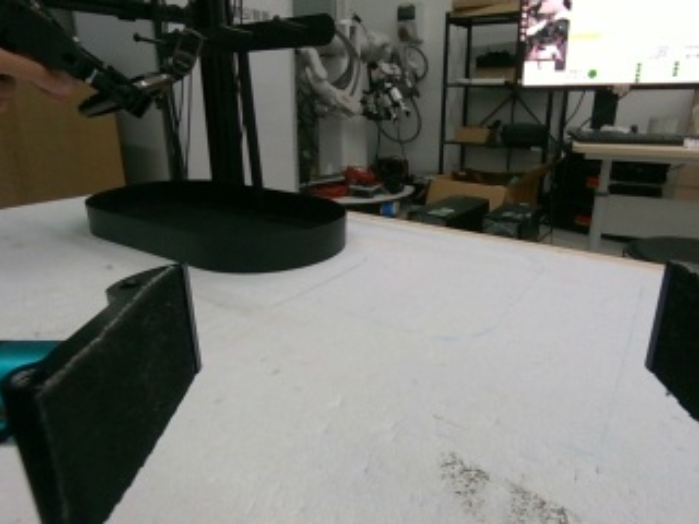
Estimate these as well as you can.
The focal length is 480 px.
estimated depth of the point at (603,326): 28 cm.
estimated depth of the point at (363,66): 303 cm.
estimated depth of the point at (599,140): 136 cm.
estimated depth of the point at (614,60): 147 cm.
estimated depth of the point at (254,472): 18 cm.
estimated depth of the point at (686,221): 159 cm.
